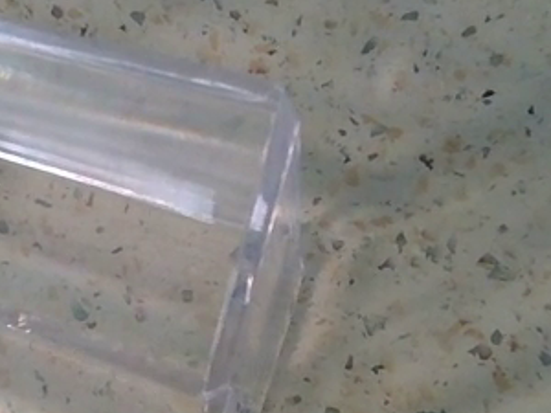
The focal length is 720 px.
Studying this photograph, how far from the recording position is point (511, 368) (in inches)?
5.07

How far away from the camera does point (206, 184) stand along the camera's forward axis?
132 mm

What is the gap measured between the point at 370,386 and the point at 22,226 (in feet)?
0.241

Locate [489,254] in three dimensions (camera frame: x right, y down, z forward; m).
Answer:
(0.036, 0.008, 0.128)

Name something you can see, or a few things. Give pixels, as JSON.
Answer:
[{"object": "clear plastic box", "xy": [13, 252]}]

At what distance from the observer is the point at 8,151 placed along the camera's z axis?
13.8cm

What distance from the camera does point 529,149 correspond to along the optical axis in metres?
0.127

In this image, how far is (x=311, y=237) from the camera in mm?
132

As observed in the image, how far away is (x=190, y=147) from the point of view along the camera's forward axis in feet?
0.428

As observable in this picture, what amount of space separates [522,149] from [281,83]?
42mm

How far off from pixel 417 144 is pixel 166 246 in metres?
0.049

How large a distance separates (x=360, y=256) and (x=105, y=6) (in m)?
0.067

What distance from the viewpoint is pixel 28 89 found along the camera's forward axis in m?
0.131

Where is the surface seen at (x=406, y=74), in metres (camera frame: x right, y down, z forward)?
(0.022, -0.023, 0.129)

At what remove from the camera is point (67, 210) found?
0.138 metres
